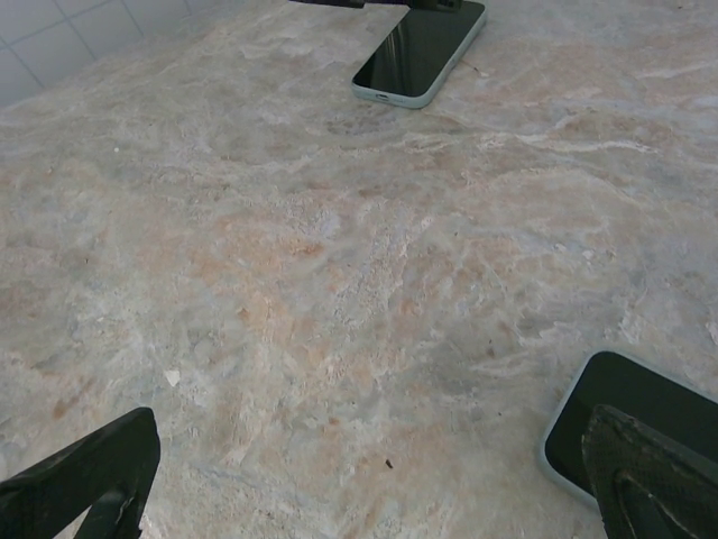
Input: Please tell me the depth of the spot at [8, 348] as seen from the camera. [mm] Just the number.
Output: 297
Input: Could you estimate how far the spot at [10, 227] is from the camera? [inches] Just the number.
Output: 14.4
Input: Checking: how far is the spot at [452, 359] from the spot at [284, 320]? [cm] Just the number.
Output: 10.5
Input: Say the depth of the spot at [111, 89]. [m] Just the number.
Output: 0.460
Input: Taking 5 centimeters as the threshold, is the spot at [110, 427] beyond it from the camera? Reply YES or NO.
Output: YES
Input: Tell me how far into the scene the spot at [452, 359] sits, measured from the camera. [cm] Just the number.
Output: 24.3
